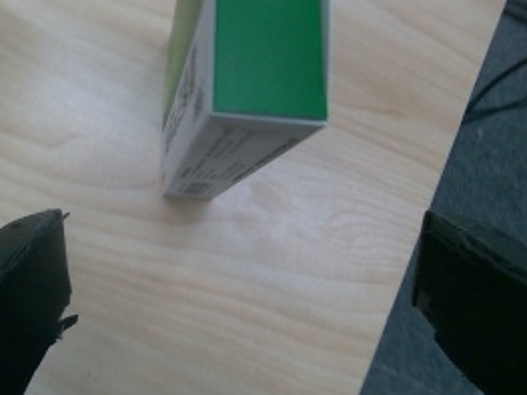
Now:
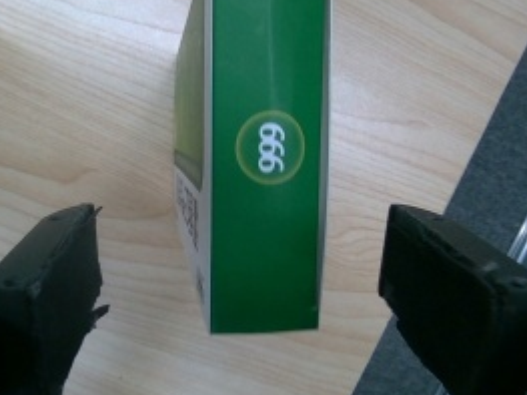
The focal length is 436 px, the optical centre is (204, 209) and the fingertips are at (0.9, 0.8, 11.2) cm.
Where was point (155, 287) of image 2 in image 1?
[136, 265]
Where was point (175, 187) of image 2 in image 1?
[163, 144]
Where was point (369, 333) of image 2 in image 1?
[368, 330]
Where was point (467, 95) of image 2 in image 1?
[440, 91]
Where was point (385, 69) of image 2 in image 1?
[363, 63]
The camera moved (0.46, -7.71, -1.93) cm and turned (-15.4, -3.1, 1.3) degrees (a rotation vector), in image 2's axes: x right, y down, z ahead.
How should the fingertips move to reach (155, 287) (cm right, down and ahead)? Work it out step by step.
Match in image 1: (136, 265)
Lens distortion: small
Without the rotation = (136, 265) rotated by (15.4, 3.1, -1.3) degrees = (160, 148)
Disparity in y = 148 - 287 = -139 px
Pixels from centre = 148 - 209 = -61 px
Depth = (focal length * move down - pixels from centre * move ahead) / disparity = (436 * (-7.71) - (-61) * (-1.93)) / (-139) = (-3361.56 - 117.73) / (-139) = -3479.29 / (-139) = 25.0 cm
Right of the camera = (x - centre x) * depth / focal length = (155 - 204) * 25.0 / 436 = -2.8 cm
Down from the camera = (y - centre y) * depth / focal length = (287 - 209) * 25.0 / 436 = 4.5 cm
From the fingertips = (right, down, depth) - fingertips = (-2.8, 4.5, 25.0) - (0.9, 0.8, 11.2) = (-3.7, 3.7, 13.8) cm
Is that point where the fingertips would close? no
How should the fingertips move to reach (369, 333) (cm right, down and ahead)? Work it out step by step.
Match in image 1: (368, 330)
Lens distortion: small
Without the rotation = (368, 330) rotated by (15.4, 3.1, -1.3) degrees = (390, 207)
Disparity in y = 207 - 333 = -126 px
Pixels from centre = 207 - 209 = -2 px
Depth = (focal length * move down - pixels from centre * move ahead) / disparity = (436 * (-7.71) - (-2) * (-1.93)) / (-126) = (-3361.56 - 3.86) / (-126) = -3365.42 / (-126) = 26.7 cm
Right of the camera = (x - centre x) * depth / focal length = (369 - 204) * 26.7 / 436 = 10.1 cm
Down from the camera = (y - centre y) * depth / focal length = (333 - 209) * 26.7 / 436 = 7.6 cm
From the fingertips = (right, down, depth) - fingertips = (10.1, 7.6, 26.7) - (0.9, 0.8, 11.2) = (9.2, 6.8, 15.5) cm
Is that point where the fingertips would close? no
